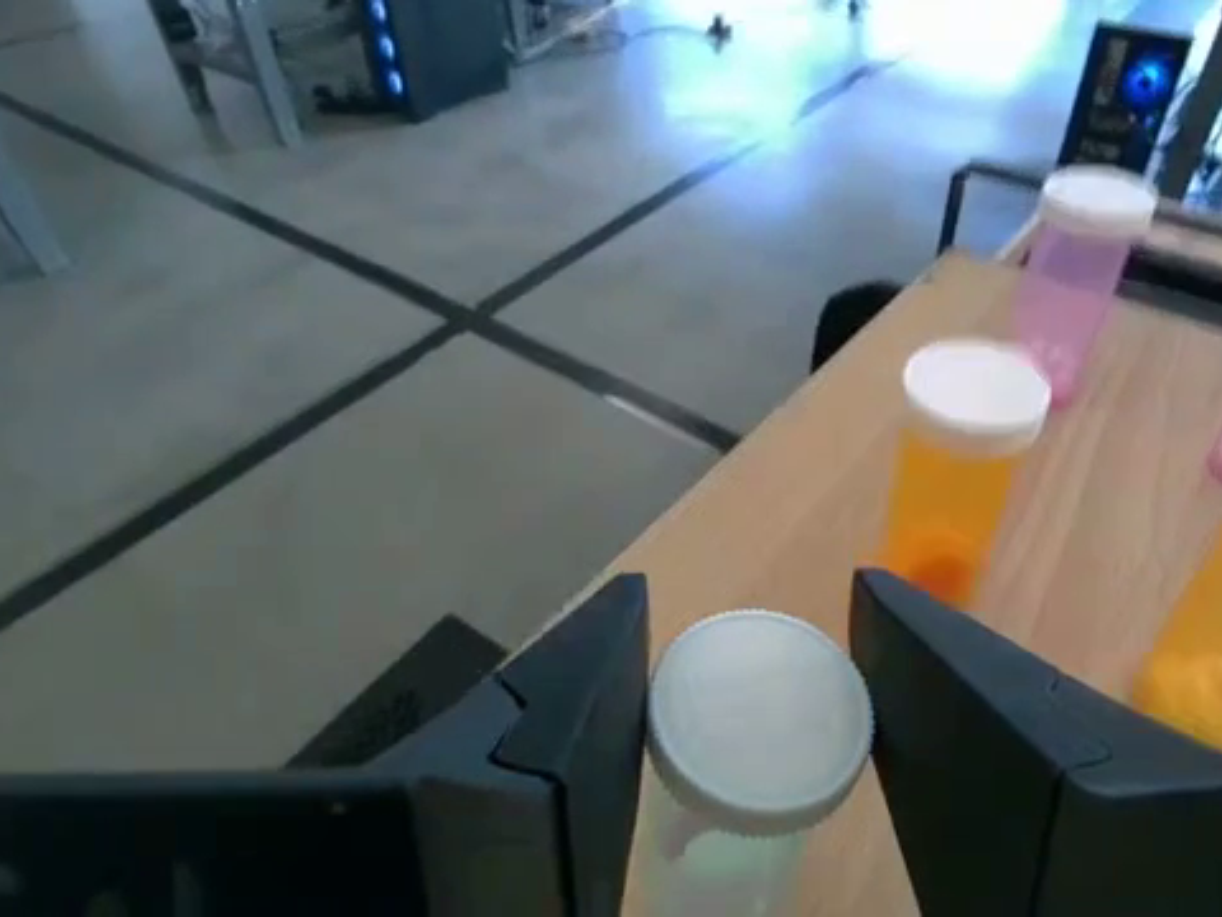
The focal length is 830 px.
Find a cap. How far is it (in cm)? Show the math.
Pixel: (757, 696)
Endpoints: (651, 716), (872, 728)
Apparent size = sqrt((872 - 651)^2 + (728 - 716)^2) = 221 px
Real size: about 2.5 cm
Depth = focal length * real size / apparent size = 830 * 2.5 / 221 = 9.4 cm
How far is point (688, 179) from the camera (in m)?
2.50
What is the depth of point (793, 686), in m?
0.10
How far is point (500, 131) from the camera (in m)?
2.81
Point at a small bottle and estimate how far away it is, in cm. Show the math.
Pixel: (973, 380)
Endpoints: (901, 442), (1009, 487)
Apparent size = sqrt((1009 - 901)^2 + (487 - 442)^2) = 117 px
Real size: about 2.3 cm
Depth = focal length * real size / apparent size = 830 * 2.3 / 117 = 16.3 cm
